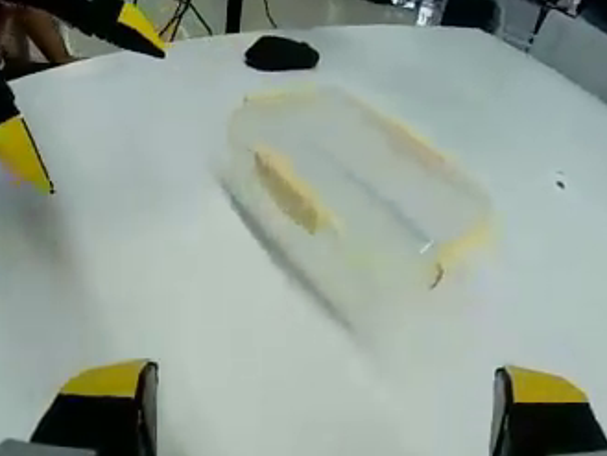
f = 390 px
Question: Estimate how far from the lens pixel 369,98 is. Reply in plain English.
Answer: Approximately 46.0 cm.

Question: Which is more close to camera, pixel 583,54 or pixel 85,71? Reply in plain English.
Answer: I'd say pixel 85,71.

Question: How far does the camera sit from pixel 26,309? Reply in plain English.
Answer: That's 19.9 cm.

Question: Can you see whether pixel 377,421 or pixel 87,233 is farther from the camera? Reply in plain English.
Answer: It would be pixel 87,233.

Question: Could you estimate how far pixel 334,453 is from the camera? Reply in plain English.
Answer: I'd say 17.8 cm.

Question: If you measured straight from pixel 85,71 to pixel 583,54 with a ruler, what would you get? Reply in plain English.
Answer: That's roughly 112.7 cm.

